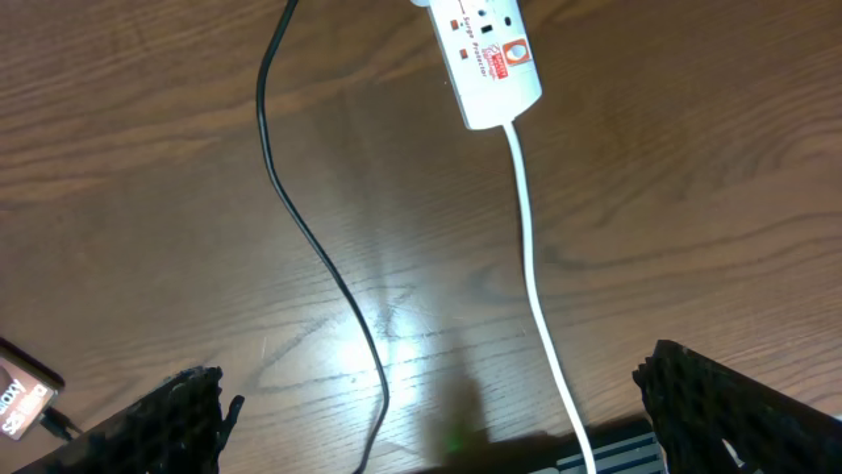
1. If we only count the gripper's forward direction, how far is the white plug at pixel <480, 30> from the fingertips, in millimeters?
The approach-axis offset between the TCP and the white plug at pixel <480, 30> is 289 mm.
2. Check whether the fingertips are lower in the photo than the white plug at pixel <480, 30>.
Yes.
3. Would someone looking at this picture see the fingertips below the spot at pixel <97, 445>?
No.
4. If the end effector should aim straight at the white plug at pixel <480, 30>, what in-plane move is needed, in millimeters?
Getting the TCP in line with the white plug at pixel <480, 30> takes 47 mm to the right and 78 mm up.
